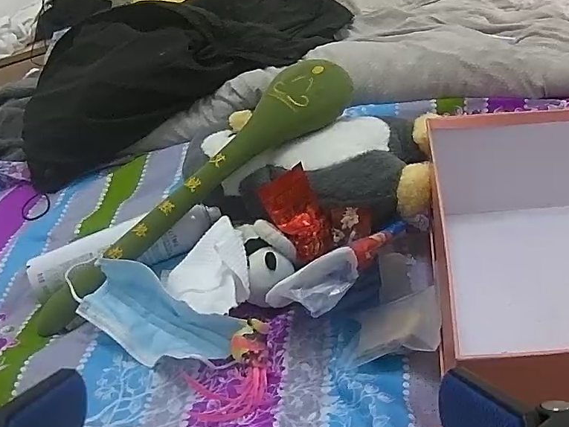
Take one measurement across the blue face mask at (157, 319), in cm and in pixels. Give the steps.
Physical size ≈ 6.9 cm
Edge pixels: (135, 359), (171, 296)
Size in the image = √((171 - 135)² + (359 - 296)²) = 73 px
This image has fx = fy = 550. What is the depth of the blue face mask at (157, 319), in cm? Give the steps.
Distance = focal length × physical size / size in the image = 550 × 6.9 / 73 = 52.0 cm
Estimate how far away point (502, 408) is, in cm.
10.7
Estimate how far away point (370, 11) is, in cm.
111.8
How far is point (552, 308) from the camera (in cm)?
43.9
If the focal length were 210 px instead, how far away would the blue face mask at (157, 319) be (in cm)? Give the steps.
Distance = focal length × physical size / size in the image = 210 × 6.9 / 73 = 19.8 cm
